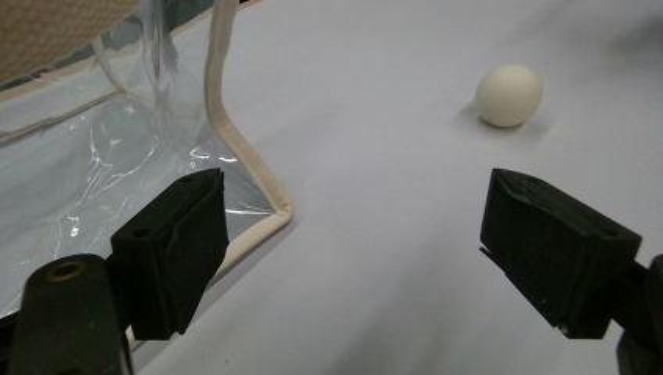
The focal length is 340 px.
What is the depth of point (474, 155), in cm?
21.6
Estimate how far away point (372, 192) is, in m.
0.200
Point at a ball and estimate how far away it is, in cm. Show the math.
Pixel: (508, 94)
Opposite edges: (476, 96), (541, 96)
Apparent size = 541 - 476 = 65 px
True size ~ 4.0 cm
Distance = focal length * true size / apparent size = 340 * 4.0 / 65 = 20.9 cm
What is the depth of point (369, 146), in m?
0.231
